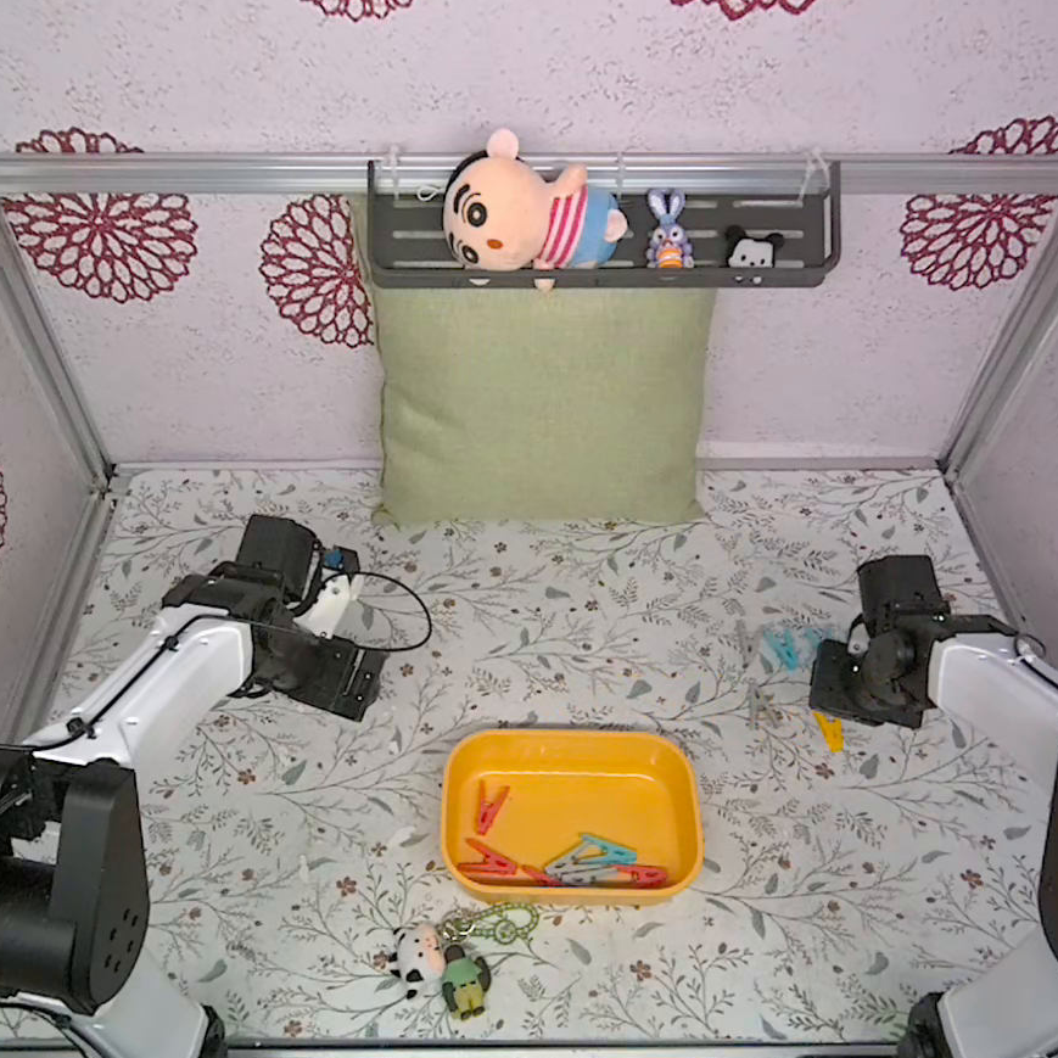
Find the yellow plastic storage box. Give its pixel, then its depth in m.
(641, 789), 0.935 m
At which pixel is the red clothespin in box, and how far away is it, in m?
(487, 810), 0.919 m
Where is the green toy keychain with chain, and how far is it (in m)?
(466, 974), 0.812 m
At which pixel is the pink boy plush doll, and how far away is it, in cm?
(502, 213), 85.7 cm
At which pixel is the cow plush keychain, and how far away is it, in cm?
(415, 956), 81.5 cm
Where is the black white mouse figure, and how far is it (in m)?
(743, 251), 0.936 m
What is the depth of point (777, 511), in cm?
119.9
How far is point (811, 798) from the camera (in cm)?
93.8
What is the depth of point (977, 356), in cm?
116.7
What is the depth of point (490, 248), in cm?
87.8
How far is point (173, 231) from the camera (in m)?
1.026
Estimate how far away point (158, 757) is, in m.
0.540
